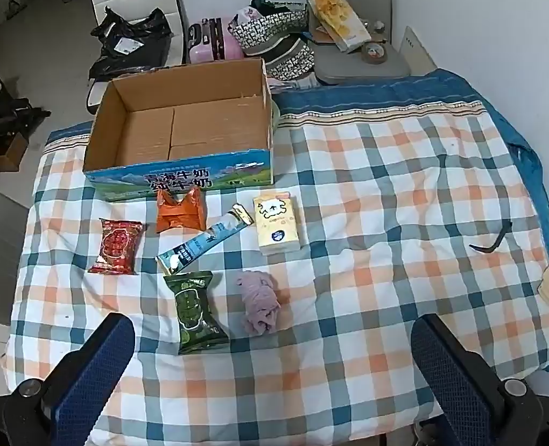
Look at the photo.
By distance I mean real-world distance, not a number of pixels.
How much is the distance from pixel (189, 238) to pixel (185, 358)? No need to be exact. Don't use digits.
Twenty centimetres.

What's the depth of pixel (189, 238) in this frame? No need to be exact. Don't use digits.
Fifty-five centimetres.

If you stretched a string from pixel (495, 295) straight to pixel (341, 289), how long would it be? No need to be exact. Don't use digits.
Thirty-one centimetres.

